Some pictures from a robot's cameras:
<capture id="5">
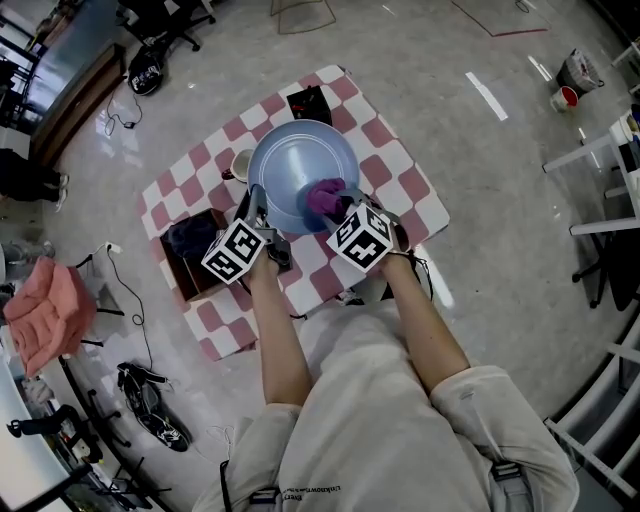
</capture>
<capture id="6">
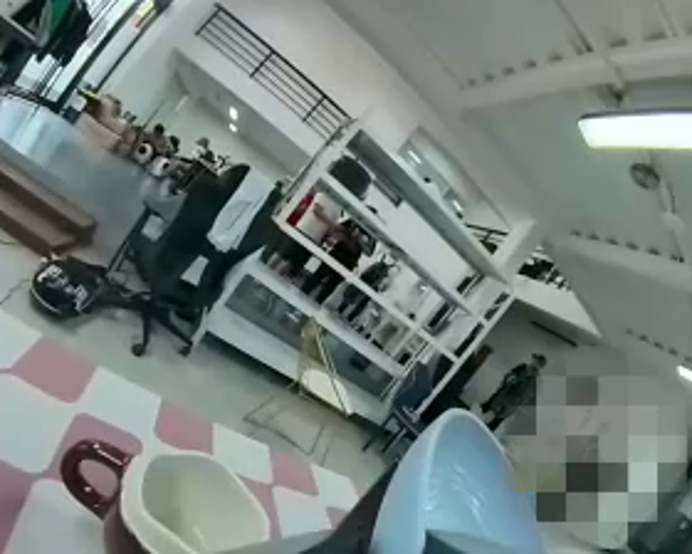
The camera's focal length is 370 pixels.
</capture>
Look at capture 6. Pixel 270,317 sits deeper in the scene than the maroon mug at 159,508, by 3.2 meters.
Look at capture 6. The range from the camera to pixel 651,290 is 2.9 meters.
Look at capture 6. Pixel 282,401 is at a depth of 2.5 meters.
